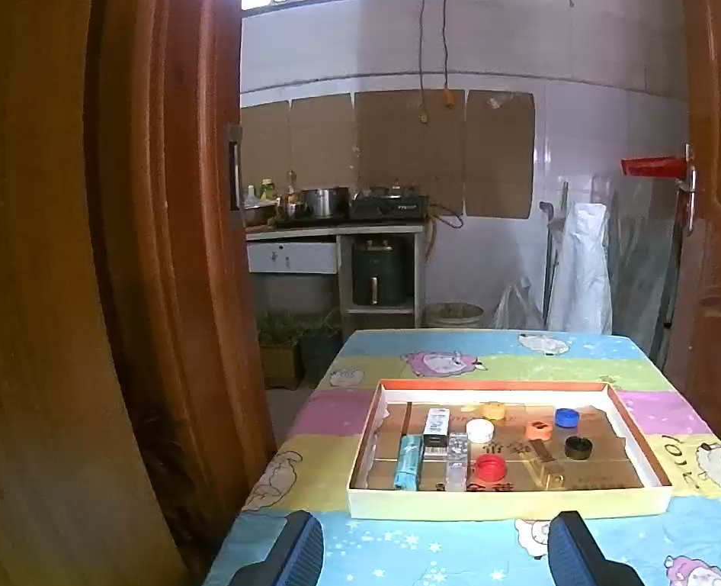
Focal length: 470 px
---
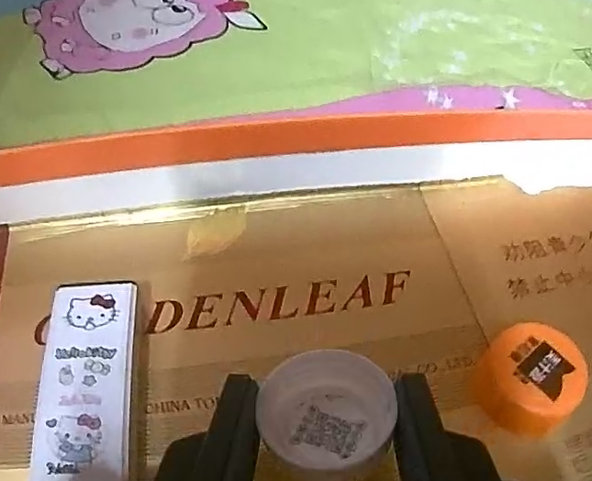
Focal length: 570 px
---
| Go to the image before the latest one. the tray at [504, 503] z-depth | 0.35 m |
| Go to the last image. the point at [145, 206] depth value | 0.18 m |
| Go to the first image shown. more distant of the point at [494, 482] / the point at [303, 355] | the point at [303, 355] |
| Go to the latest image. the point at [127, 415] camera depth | 0.12 m |
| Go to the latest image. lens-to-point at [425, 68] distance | 0.25 m |
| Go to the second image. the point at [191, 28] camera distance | 0.26 m |
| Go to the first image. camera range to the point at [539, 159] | 2.17 m |
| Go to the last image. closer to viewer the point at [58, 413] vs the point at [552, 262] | the point at [58, 413] |
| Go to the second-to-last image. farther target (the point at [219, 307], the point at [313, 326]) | the point at [313, 326] |
